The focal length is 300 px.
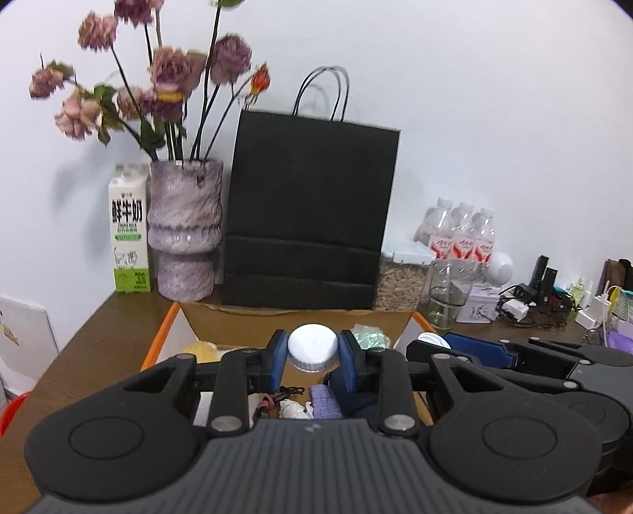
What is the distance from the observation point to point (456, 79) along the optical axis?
487 millimetres

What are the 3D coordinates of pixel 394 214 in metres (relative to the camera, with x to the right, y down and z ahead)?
(0.165, -0.104, 0.586)

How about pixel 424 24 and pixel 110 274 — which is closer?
pixel 424 24

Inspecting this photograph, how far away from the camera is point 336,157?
0.431m

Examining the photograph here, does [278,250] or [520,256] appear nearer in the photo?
[278,250]

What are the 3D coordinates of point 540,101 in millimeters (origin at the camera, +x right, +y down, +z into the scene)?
(587, -422, 506)

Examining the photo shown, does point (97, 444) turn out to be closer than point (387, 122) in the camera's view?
Yes

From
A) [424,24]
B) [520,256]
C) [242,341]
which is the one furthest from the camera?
[520,256]

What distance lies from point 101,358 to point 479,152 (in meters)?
0.794

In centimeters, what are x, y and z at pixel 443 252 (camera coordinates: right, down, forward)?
(26.1, -2.4, 55.7)

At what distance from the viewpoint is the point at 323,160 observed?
1.416ft

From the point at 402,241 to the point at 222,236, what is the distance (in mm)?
351

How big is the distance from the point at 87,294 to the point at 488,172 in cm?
100.3

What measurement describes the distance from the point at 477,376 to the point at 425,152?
0.562 m

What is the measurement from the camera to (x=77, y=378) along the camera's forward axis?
0.260 meters

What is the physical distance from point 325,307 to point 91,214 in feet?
1.780

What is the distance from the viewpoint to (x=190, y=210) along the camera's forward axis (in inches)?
16.54

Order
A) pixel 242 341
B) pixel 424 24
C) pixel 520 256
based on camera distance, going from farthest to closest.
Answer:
pixel 520 256 → pixel 424 24 → pixel 242 341

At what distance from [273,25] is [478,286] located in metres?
0.676

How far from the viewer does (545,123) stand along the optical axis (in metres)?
0.528

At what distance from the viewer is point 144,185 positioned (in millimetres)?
430

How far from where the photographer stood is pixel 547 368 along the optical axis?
0.470 ft

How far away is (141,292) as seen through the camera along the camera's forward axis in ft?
1.595
